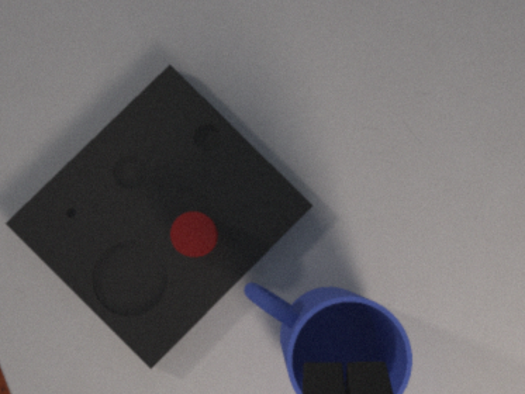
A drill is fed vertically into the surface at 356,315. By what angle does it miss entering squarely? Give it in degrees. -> 1
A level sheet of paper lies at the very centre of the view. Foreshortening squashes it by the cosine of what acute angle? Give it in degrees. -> 5
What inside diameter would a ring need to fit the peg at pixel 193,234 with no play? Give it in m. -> 0.03
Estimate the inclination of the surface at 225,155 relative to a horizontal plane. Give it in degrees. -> 0
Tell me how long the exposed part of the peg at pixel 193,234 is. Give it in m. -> 0.02
